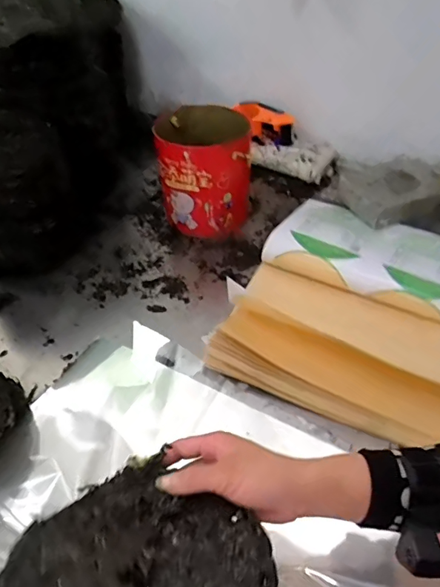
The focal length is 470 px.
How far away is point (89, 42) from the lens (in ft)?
2.650

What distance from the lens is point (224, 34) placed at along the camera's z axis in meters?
1.046

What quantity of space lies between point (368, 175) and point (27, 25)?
60.5 centimetres

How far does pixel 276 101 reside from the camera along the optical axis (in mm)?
1121

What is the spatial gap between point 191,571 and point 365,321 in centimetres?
50.1

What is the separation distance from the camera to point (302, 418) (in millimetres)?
621

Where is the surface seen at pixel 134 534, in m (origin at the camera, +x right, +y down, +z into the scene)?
(-0.067, 0.189, 0.369)

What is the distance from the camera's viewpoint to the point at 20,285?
0.821 m

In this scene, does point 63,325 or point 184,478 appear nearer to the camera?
point 184,478

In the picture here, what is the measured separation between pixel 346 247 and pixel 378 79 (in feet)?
1.282

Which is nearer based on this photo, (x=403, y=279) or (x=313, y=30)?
(x=403, y=279)

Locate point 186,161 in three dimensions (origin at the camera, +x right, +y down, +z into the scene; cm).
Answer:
(-5.5, -22.0, 78.0)

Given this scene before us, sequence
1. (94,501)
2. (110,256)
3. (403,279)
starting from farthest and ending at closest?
(110,256)
(403,279)
(94,501)

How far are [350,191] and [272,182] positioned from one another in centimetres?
20.2

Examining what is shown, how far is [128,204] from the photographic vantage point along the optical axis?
3.308 feet

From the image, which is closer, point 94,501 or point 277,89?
point 94,501

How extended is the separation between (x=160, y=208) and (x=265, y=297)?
0.312 metres

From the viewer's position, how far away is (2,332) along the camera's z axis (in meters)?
0.742

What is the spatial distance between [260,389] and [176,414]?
0.119 m

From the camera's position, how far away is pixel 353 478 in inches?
15.22

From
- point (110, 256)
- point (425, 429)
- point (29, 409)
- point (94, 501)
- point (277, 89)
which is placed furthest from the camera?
point (277, 89)

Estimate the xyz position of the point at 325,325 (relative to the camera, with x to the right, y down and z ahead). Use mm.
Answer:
(173, 52, 770)

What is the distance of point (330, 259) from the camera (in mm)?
751
